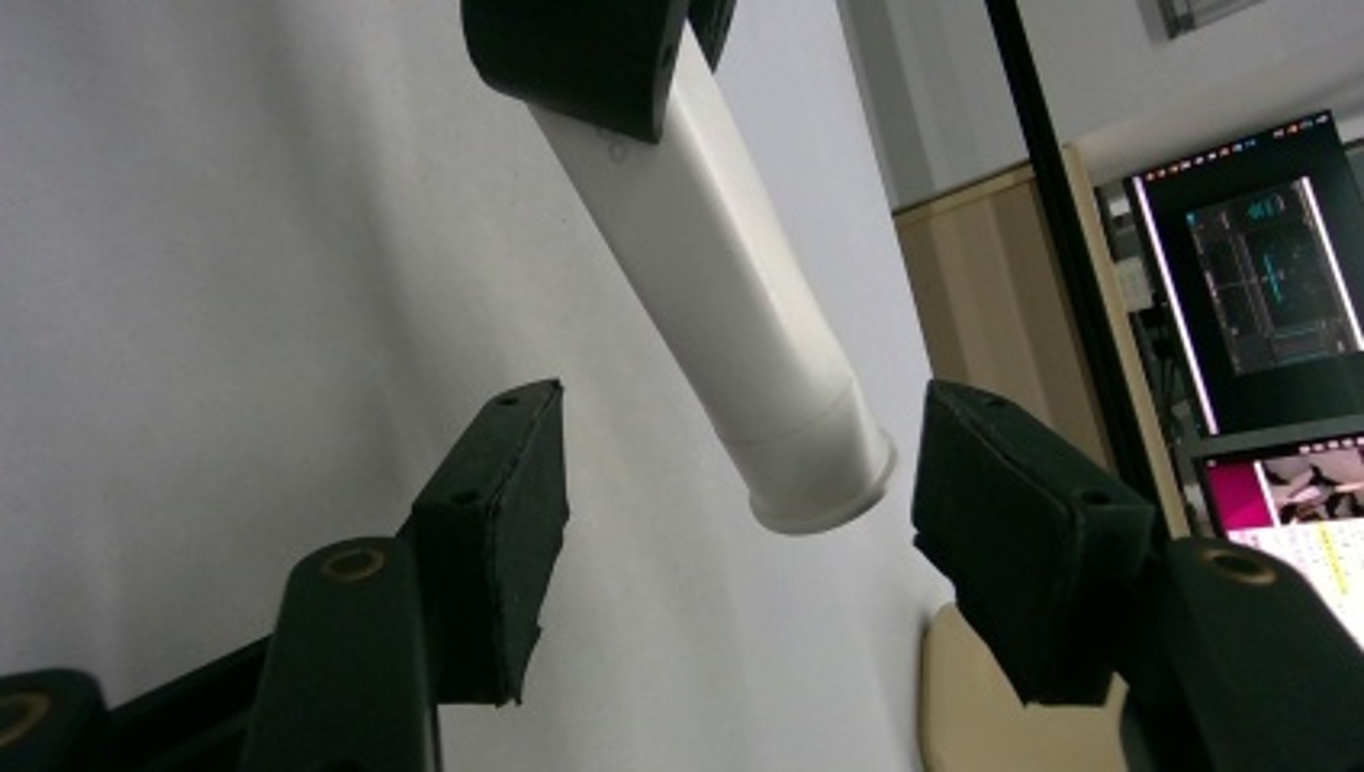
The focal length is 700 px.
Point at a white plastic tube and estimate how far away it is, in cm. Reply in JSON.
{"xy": [673, 194], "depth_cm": 8.9}
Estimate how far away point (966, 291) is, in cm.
139.6
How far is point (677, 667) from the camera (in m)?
0.159
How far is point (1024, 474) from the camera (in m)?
0.070
